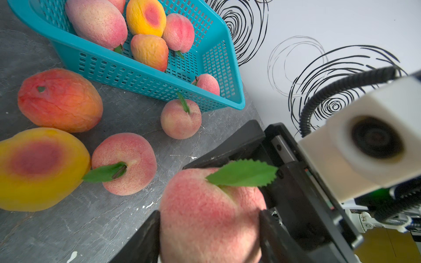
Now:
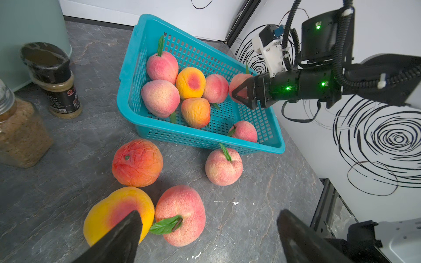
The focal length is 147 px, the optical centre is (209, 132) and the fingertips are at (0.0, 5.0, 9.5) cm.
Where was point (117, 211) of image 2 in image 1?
[24, 153]
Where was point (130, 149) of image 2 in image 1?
[45, 79]
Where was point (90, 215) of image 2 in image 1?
out of view
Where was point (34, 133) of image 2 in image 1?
out of view
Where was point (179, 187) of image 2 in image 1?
[123, 134]
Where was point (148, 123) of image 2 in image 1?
[73, 42]
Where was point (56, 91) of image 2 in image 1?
out of view
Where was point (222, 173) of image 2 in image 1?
[177, 124]
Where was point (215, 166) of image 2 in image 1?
[171, 116]
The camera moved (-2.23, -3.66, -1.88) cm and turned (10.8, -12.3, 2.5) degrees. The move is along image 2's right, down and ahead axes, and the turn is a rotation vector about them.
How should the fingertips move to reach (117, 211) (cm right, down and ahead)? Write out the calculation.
In image 1: (24, 153)
Lens distortion: small
Corrected for the turn = (24, 153) rotated by (-10.8, 12.3, -2.5) degrees = (85, 181)
Disparity in x = 85 - 117 = -32 px
Pixels from centre = 85 - 209 = -124 px
Depth = (focal length * move right - pixels from centre * move ahead) / disparity = (147 * (-2.23) - (-124) * (-1.88)) / (-32) = (-327.81 - 233.12) / (-32) = -560.93 / (-32) = 17.5 cm
Right of the camera ~ -10.9 cm
Down from the camera ~ 8.7 cm
From the fingertips = (right, down, depth) - fingertips = (-10.9, 8.7, 17.5) - (0.0, 5.0, 9.5) = (-10.9, 3.7, 8.0) cm
Would closing now pinch that exact spot? no
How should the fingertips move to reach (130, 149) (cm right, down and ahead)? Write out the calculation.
In image 1: (45, 79)
Lens distortion: small, but non-square pixels can throw off triangulation
Estimated depth ~ 21.6 cm
Right of the camera ~ -11.6 cm
Down from the camera ~ 2.3 cm
From the fingertips = (right, down, depth) - fingertips = (-11.6, 2.3, 21.6) - (0.0, 5.0, 9.5) = (-11.6, -2.7, 12.1) cm
Would closing now pinch that exact spot? no
